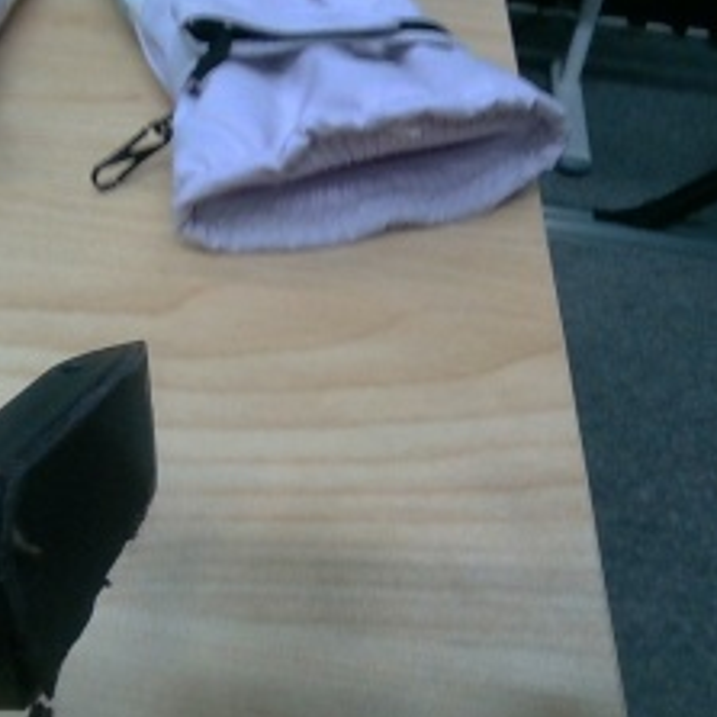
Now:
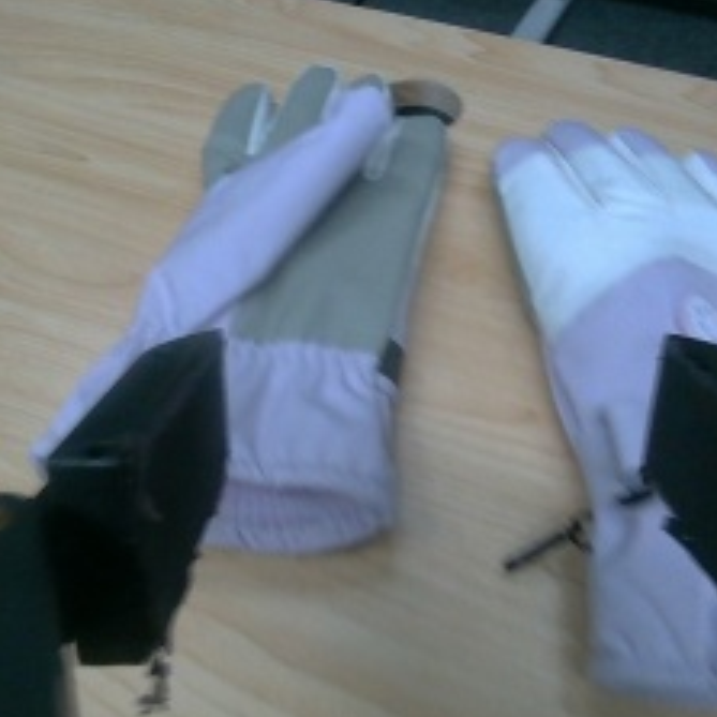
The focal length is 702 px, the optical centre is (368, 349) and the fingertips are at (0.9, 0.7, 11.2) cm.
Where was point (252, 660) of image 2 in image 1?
out of view
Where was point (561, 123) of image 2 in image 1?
out of view
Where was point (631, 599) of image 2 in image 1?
[202, 129]
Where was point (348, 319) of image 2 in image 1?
out of view
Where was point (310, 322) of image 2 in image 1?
out of view
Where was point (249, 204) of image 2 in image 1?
out of view
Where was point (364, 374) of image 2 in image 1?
out of view
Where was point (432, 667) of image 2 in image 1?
[3, 265]
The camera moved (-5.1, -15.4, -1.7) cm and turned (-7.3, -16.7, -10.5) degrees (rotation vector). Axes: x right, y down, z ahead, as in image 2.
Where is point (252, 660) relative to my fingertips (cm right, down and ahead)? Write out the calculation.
Match in image 1: out of view, so can't triangulate
Depth ≈ 21.3 cm
Right of the camera = (x - centre x) * depth / focal length = (252 - 368) * 21.3 / 702 = -3.5 cm
Down from the camera = (y - centre y) * depth / focal length = (660 - 349) * 21.3 / 702 = 9.4 cm
From the fingertips = (right, down, depth) - fingertips = (-3.5, 9.4, 21.3) - (0.9, 0.7, 11.2) = (-4.4, 8.7, 10.1) cm
Between the fingers? no
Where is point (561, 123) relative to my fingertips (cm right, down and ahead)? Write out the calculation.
Match in image 1: out of view, so can't triangulate
Depth ≈ 33.0 cm
Right of the camera = (x - centre x) * depth / focal length = (561 - 368) * 33.0 / 702 = 9.1 cm
Down from the camera = (y - centre y) * depth / focal length = (123 - 349) * 33.0 / 702 = -10.6 cm
From the fingertips = (right, down, depth) - fingertips = (9.1, -10.6, 33.0) - (0.9, 0.7, 11.2) = (8.2, -11.3, 21.8) cm
Between the fingers? no
